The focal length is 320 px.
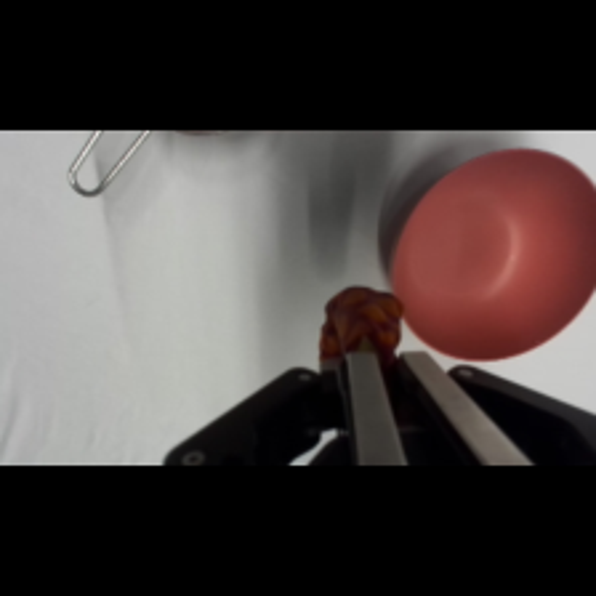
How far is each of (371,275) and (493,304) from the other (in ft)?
0.421

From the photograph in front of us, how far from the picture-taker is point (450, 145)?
0.961 ft

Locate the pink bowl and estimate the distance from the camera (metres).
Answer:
(504,254), 0.318 metres

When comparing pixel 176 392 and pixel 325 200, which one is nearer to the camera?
pixel 325 200

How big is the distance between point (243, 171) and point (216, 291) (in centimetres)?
12.0

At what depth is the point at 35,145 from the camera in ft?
0.951

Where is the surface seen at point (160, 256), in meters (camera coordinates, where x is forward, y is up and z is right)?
(0.321, 0.045, -0.138)

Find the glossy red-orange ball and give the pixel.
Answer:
(363, 320)

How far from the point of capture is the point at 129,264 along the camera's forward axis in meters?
0.323

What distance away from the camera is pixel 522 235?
307 mm

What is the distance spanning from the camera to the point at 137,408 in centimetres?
37.4

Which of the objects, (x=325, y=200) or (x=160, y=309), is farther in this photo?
(x=160, y=309)

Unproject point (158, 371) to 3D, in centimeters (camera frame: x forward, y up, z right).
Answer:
(36.0, -7.8, -15.8)

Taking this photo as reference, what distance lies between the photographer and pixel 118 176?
29.9cm

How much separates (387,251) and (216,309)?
0.185m

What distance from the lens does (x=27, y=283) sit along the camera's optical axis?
0.328 m

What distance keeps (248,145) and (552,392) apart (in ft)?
1.395

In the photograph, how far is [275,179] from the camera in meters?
0.301

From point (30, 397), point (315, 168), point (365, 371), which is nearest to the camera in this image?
point (365, 371)
